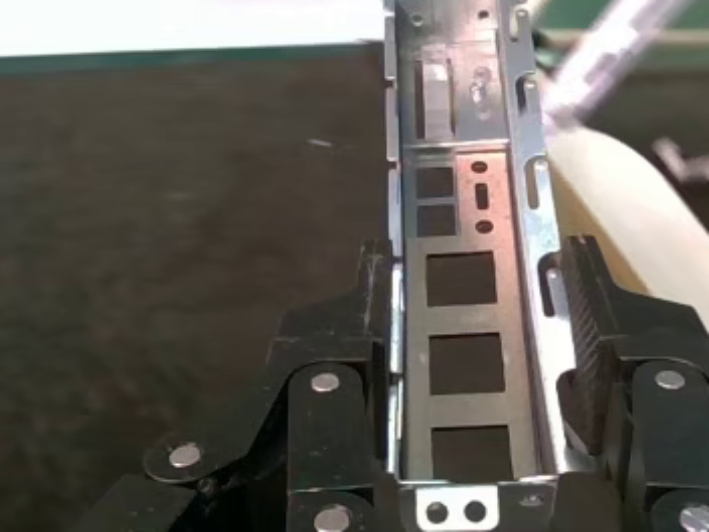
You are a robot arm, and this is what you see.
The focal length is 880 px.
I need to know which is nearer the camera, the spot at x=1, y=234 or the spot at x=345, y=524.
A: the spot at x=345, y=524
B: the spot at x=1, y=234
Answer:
A
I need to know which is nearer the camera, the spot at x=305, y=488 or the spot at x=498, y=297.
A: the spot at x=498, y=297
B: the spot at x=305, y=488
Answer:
B
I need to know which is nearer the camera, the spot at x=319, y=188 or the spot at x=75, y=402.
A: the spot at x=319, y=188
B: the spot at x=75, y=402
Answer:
B
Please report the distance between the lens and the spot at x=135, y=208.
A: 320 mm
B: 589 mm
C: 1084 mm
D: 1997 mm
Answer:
A
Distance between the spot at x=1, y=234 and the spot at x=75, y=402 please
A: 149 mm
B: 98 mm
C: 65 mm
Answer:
C
